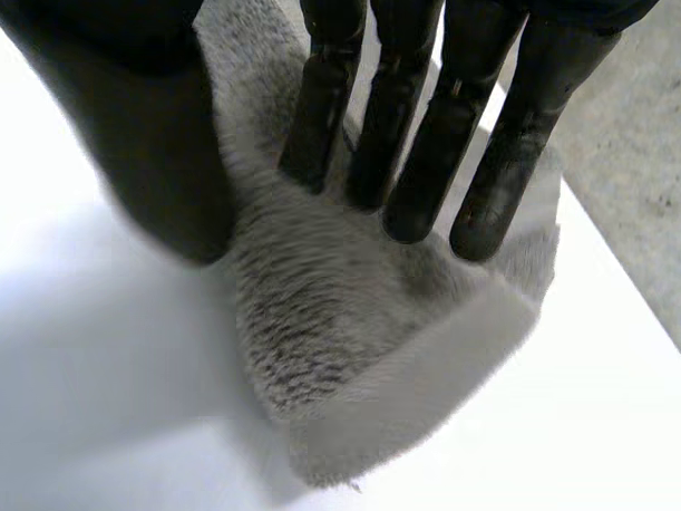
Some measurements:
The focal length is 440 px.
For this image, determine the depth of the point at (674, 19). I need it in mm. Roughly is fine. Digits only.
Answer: 492
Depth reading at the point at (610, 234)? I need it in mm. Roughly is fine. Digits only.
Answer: 552
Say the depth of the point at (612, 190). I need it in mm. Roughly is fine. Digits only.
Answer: 547
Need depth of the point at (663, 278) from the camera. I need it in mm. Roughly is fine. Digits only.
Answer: 518
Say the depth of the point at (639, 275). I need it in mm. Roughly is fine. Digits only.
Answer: 535
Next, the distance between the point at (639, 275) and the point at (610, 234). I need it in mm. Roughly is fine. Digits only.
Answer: 59
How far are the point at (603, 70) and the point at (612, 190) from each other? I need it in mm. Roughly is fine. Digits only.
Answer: 148
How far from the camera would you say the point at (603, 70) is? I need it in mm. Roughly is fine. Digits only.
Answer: 541
